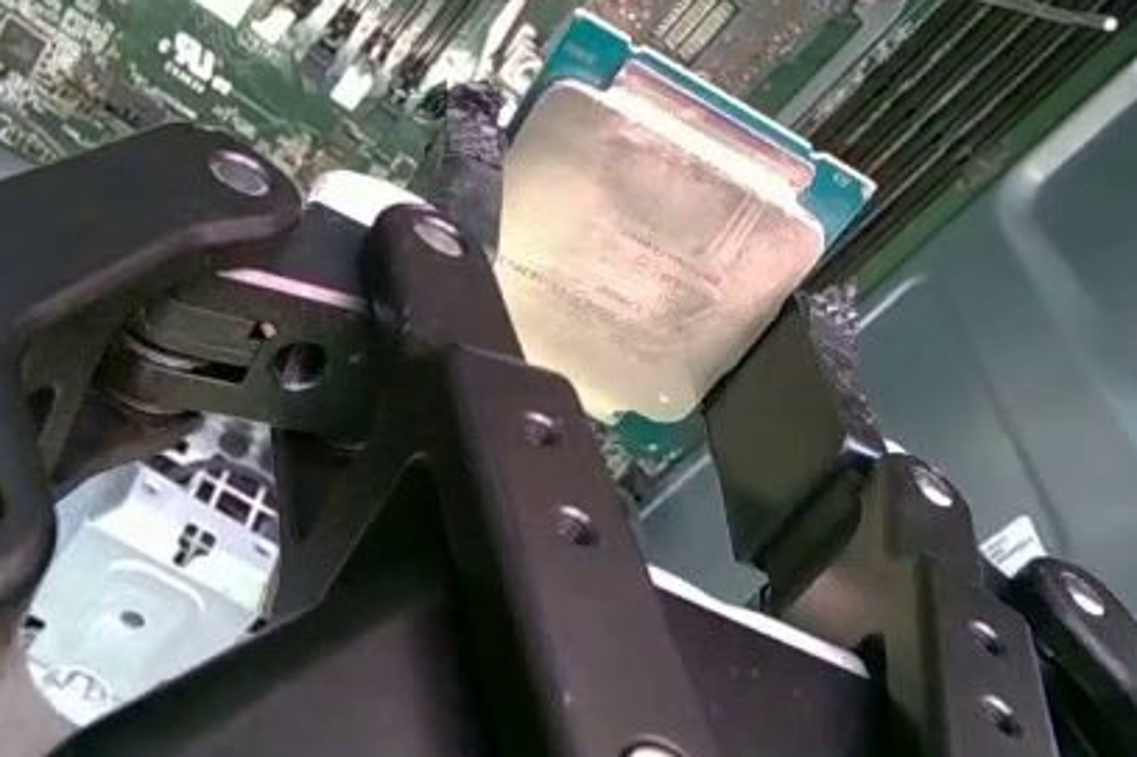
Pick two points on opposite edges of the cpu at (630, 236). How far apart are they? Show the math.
Actual span ≈ 4.2 cm
Edge pixels: (504, 157), (766, 322)
Apparent span = √((766 − 504)² + (322 − 157)²) = 310 px
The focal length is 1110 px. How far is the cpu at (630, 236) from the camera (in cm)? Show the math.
Distance = focal length × actual span / apparent span = 1110 × 4.2 / 310 = 15.0 cm
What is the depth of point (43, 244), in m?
0.083
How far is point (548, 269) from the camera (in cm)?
14.7
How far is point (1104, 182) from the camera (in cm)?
26.4
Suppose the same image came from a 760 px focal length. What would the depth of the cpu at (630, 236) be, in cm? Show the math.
Distance = focal length × actual span / apparent span = 760 × 4.2 / 310 = 10.3 cm
